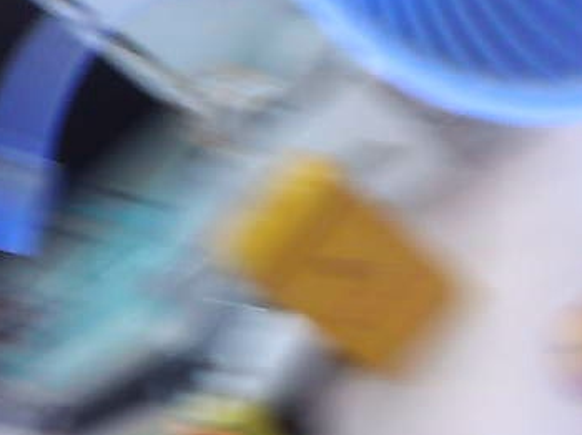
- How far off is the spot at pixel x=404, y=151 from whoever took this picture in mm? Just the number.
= 575
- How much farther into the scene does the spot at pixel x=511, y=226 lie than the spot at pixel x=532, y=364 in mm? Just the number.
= 81
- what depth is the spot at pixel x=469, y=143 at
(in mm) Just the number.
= 555
